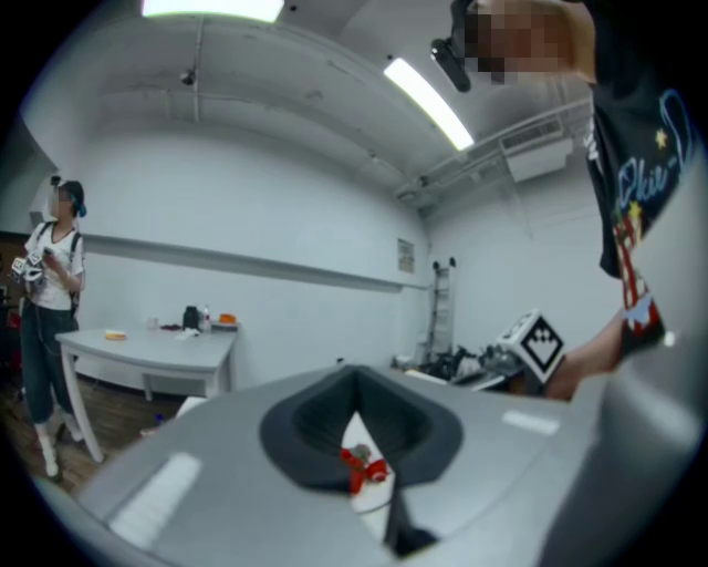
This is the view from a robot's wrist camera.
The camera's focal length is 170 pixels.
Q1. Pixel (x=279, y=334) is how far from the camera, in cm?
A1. around 160.9 centimeters

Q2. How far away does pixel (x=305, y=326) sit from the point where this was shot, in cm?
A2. around 178.0 centimeters

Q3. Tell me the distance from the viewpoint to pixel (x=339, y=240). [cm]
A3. around 202.0 centimeters

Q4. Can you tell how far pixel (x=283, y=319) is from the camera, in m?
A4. around 1.653 meters

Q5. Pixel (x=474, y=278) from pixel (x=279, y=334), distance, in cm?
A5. around 290.6 centimeters

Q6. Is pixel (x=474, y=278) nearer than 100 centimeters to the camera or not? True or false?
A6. false

